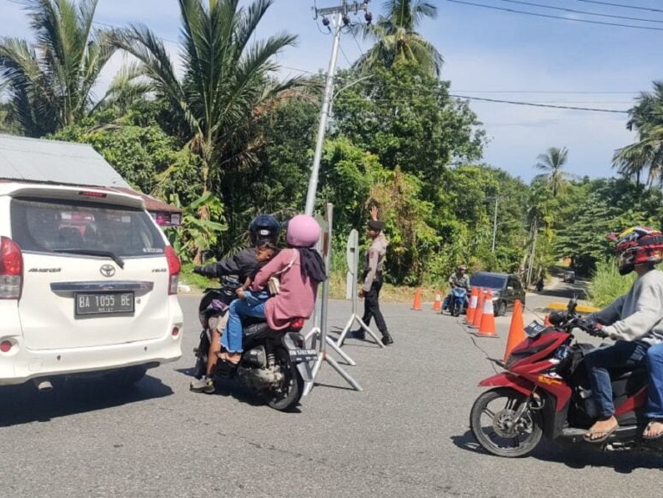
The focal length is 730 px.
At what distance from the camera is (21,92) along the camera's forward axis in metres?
27.5

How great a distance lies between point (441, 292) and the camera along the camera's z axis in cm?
2896

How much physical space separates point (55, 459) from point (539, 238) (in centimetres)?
6866

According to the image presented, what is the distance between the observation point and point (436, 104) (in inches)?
1205

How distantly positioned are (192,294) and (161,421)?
12596mm

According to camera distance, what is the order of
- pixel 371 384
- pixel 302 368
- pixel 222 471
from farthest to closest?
1. pixel 371 384
2. pixel 302 368
3. pixel 222 471

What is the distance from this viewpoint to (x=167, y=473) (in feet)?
15.1

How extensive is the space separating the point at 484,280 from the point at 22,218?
20.2 meters

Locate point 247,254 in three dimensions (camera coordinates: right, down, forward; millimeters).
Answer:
(-798, 53, 6852)

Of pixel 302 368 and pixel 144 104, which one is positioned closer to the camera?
pixel 302 368

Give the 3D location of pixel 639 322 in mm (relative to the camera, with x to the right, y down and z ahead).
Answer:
(2104, 505, 5065)

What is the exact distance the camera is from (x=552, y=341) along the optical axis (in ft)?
17.5

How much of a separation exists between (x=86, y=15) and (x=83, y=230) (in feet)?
77.9

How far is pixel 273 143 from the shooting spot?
88.7 ft

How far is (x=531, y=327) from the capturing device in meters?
5.60

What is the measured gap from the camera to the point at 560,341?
5320mm

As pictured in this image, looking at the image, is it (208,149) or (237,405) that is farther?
(208,149)

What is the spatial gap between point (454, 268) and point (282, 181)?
8602 mm

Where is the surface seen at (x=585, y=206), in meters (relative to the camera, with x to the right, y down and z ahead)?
(19.31, -3.25, 56.10)

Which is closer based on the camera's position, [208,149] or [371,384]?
[371,384]

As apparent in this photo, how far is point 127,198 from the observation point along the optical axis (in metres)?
5.97

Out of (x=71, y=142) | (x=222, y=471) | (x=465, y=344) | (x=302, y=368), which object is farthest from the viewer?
(x=71, y=142)

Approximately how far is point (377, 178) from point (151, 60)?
32.0 feet
